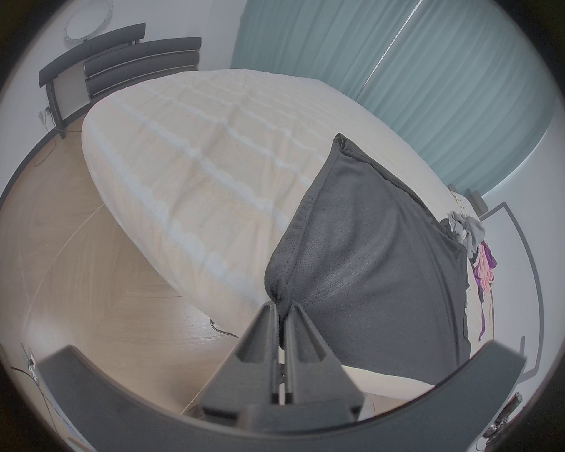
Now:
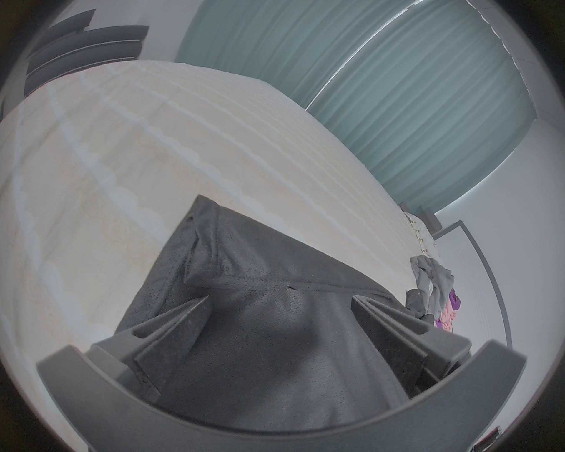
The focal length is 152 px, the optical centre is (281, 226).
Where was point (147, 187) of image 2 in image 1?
[318, 131]
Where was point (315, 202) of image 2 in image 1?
[375, 152]
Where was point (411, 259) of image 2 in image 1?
[448, 213]
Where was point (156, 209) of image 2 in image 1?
[325, 138]
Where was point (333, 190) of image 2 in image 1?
[384, 151]
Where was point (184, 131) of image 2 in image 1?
[314, 116]
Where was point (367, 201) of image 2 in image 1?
[409, 165]
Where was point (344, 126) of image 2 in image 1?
[390, 113]
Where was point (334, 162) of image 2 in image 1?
[384, 139]
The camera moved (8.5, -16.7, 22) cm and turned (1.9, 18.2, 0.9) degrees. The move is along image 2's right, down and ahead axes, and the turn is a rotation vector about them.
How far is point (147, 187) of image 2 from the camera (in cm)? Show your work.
Same point in image 1: (318, 131)
Lens distortion: too large to triangulate
Estimated depth ≈ 9.5 cm
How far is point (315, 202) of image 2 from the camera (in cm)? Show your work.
Same point in image 1: (375, 152)
Lens distortion: too large to triangulate
Estimated depth ≈ 22.8 cm
